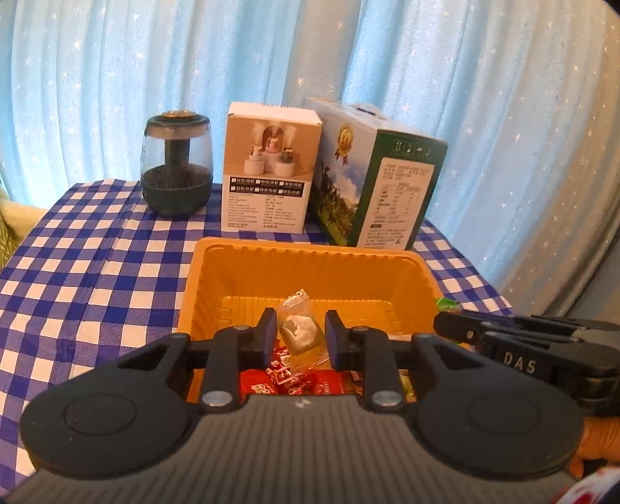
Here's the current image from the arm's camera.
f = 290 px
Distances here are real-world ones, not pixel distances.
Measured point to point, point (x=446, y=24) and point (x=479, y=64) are 16.5 cm apart.
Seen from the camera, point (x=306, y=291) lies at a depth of 34.3 cm.
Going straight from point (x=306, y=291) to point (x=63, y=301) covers 30.7 cm.
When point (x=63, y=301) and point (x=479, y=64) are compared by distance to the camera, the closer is point (x=63, y=301).
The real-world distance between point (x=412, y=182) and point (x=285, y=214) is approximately 19.7 cm.
